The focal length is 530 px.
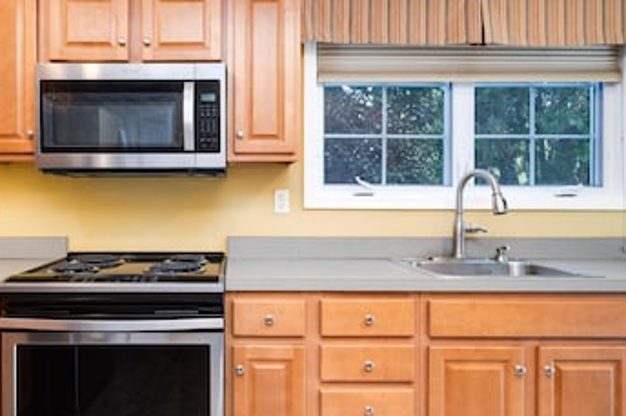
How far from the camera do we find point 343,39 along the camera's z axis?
240 centimetres

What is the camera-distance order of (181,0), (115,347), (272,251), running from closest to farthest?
(115,347) → (181,0) → (272,251)

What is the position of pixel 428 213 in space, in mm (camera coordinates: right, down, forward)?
(516, 23, 2605)

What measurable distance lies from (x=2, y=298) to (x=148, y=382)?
1.93 ft

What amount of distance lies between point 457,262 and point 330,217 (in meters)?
0.58

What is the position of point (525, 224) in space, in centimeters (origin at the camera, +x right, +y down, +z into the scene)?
(96, 7, 268)

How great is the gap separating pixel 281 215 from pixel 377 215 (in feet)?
1.47

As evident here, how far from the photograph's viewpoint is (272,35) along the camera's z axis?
7.04 feet

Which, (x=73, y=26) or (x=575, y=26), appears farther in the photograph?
(x=575, y=26)

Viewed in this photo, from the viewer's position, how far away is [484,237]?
8.65ft

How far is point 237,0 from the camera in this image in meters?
2.12

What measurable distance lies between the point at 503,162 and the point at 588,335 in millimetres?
937

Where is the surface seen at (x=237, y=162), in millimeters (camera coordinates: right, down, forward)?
(-324, -191, 2206)

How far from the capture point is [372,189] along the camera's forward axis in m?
2.61

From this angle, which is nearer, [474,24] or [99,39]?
[99,39]

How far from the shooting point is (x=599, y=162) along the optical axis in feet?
9.21

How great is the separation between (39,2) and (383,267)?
1.76m

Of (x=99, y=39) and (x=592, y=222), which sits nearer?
(x=99, y=39)

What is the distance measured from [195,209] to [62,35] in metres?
0.95

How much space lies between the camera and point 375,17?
2417 millimetres

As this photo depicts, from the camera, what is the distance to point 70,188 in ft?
7.70

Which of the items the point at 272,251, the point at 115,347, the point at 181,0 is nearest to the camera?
the point at 115,347

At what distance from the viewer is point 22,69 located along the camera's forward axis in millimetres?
1987
